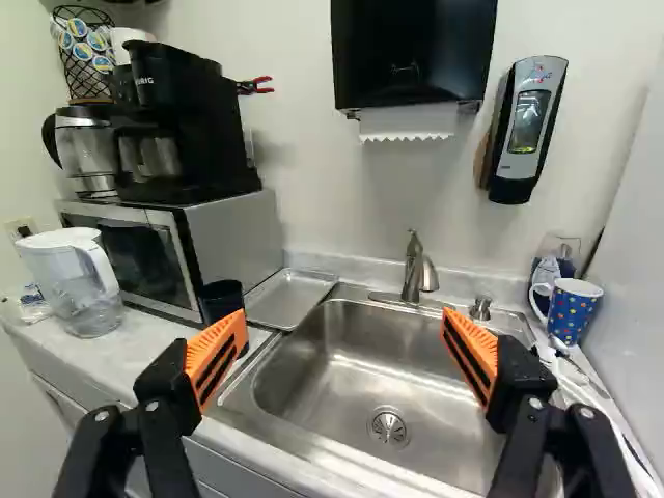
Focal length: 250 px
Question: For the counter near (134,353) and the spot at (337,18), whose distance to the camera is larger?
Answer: the counter near (134,353)

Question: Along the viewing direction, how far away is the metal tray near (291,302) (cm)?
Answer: approximately 78.6 cm

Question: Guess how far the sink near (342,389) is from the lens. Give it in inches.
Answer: approximately 29.0 in

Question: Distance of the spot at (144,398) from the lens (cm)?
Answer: approximately 10.3 cm

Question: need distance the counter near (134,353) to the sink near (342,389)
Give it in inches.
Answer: approximately 21.4 in

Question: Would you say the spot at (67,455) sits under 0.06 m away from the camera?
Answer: no

